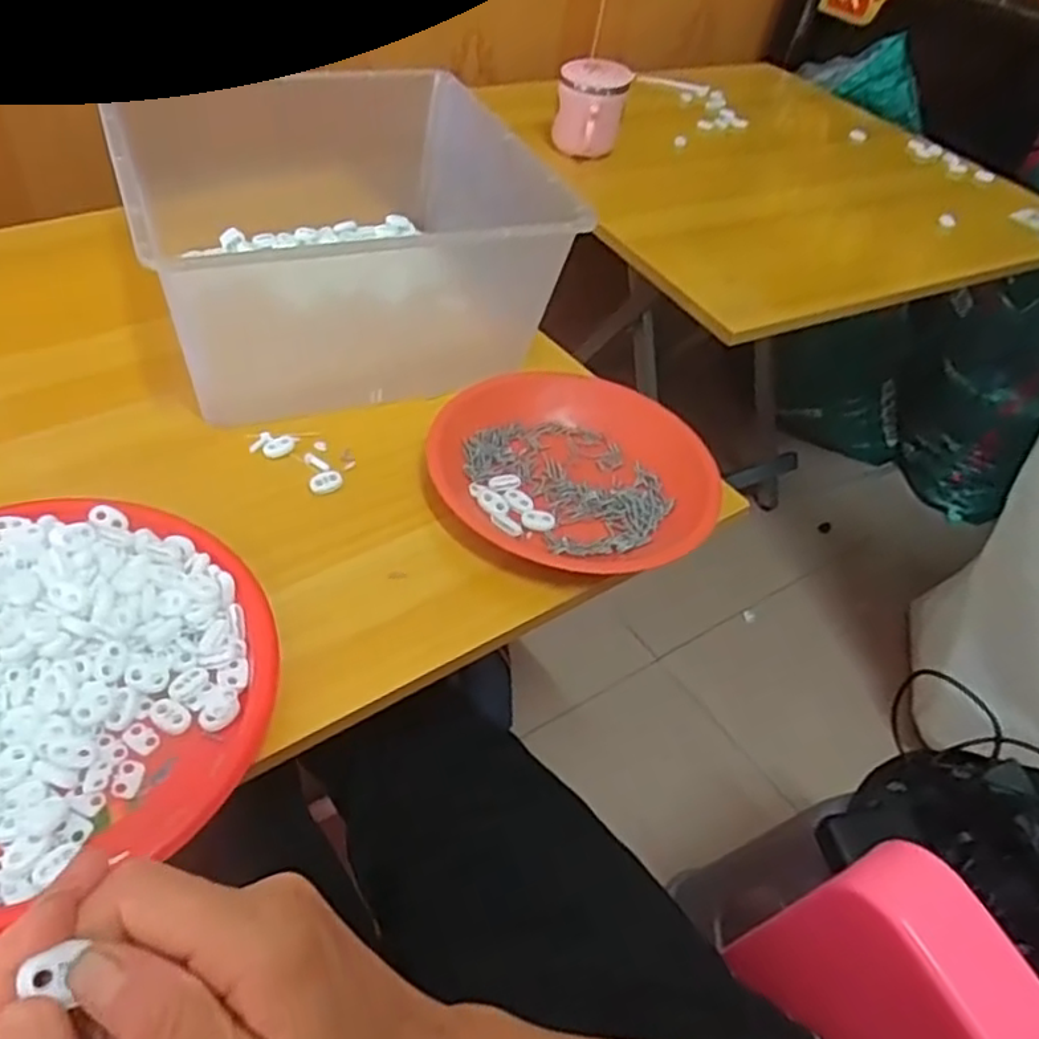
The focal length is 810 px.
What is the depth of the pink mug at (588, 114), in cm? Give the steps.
Edges: (593, 57), (593, 159)
Physical span ≈ 11.6 cm
Span in pixels = 159 − 57 = 102 px
Depth = focal length × physical span ÷ span in pixels = 810 × 11.6 ÷ 102 = 92.1 cm
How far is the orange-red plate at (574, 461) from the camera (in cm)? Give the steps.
Edges: (426, 444), (722, 494)
Physical span ≈ 21.2 cm
Span in pixels = √((722 − 426)² + (494 − 444)²) = 300 px
Depth = focal length × physical span ÷ span in pixels = 810 × 21.2 ÷ 300 = 57.2 cm
